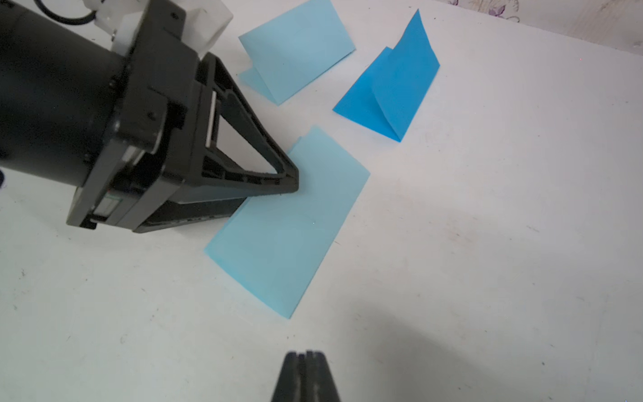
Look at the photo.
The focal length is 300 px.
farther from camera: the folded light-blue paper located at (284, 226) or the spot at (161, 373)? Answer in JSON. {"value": "folded light-blue paper located at (284, 226)"}
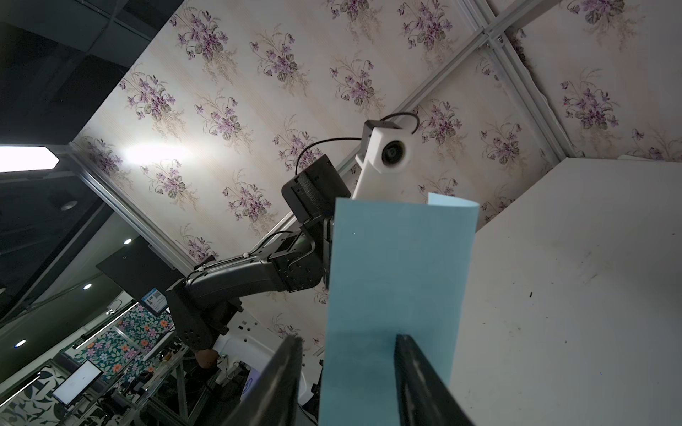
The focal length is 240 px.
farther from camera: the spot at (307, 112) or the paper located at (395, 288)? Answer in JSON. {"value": "spot at (307, 112)"}
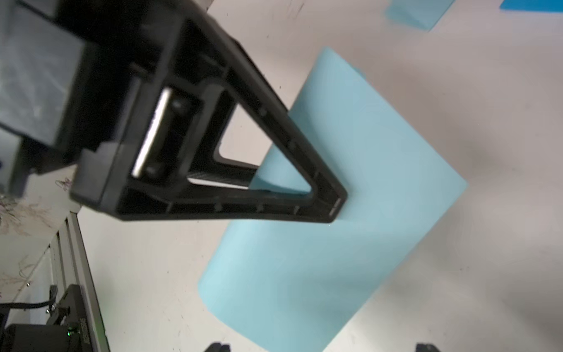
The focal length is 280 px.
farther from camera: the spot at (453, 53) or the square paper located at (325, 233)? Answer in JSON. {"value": "spot at (453, 53)"}
